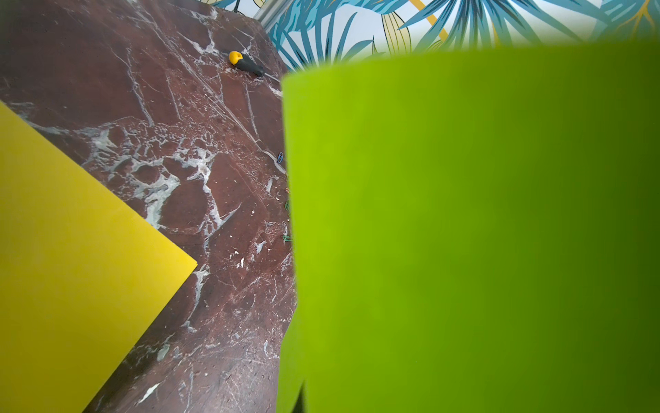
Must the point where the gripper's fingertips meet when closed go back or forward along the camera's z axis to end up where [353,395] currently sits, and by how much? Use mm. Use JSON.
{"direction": "back", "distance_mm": 37}

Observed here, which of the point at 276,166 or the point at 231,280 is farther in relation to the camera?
the point at 276,166

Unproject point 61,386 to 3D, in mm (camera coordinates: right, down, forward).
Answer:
(-186, 117, 160)

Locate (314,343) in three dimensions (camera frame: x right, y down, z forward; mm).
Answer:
(-4, 36, 65)

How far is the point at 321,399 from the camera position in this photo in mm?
61

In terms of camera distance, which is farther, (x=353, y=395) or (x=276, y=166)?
(x=276, y=166)

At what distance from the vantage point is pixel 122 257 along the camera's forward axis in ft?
0.696

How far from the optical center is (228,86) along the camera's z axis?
1.398ft

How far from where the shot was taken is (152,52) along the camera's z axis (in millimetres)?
323

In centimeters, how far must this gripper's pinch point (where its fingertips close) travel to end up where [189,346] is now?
20.9

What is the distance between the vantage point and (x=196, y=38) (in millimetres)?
406

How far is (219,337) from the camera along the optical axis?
0.253 metres

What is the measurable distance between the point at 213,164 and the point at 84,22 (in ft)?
0.635

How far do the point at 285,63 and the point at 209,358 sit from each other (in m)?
0.722

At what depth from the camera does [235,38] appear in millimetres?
505

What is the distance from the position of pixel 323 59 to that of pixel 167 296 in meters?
0.663

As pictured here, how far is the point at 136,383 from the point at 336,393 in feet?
0.742

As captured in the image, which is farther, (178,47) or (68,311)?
(178,47)

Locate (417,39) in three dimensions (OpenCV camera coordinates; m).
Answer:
(0.221, -0.390, 0.581)

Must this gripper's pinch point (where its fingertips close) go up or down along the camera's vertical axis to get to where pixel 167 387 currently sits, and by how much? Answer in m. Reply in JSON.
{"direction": "down", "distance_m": 0.100}

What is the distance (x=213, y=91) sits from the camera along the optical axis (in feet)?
1.281

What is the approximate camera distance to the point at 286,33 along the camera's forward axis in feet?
2.197

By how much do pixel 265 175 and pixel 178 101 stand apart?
0.159m

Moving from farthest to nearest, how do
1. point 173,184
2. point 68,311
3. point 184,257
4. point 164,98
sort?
point 164,98, point 173,184, point 184,257, point 68,311

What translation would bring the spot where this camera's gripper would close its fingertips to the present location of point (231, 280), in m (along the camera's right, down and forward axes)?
(-0.123, 0.038, 0.194)

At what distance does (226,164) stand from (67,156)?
6.44 inches

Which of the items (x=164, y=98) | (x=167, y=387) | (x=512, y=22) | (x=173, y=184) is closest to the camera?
(x=167, y=387)
